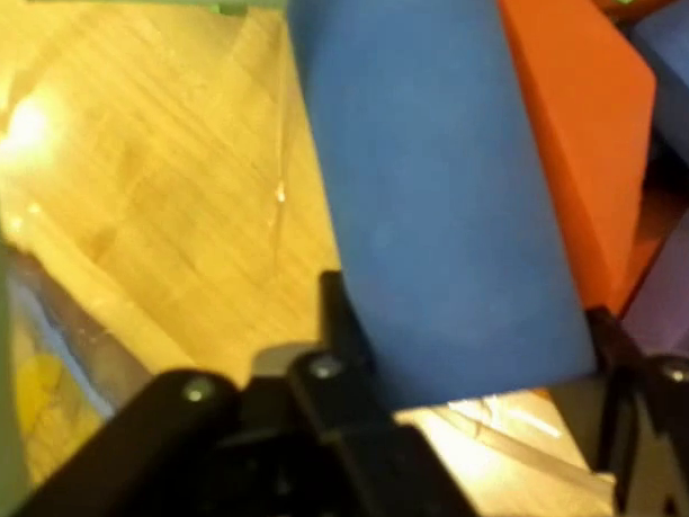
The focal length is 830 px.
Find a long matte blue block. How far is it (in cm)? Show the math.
Position in the image: (443, 214)
Edges: (328, 200), (534, 143)
Apparent size = sqrt((534 - 328)^2 + (200 - 143)^2) = 214 px
True size: about 3.5 cm
Depth = focal length * true size / apparent size = 830 * 3.5 / 214 = 13.6 cm
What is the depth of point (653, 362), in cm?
12.8
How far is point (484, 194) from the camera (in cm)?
12.9
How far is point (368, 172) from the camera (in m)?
0.14
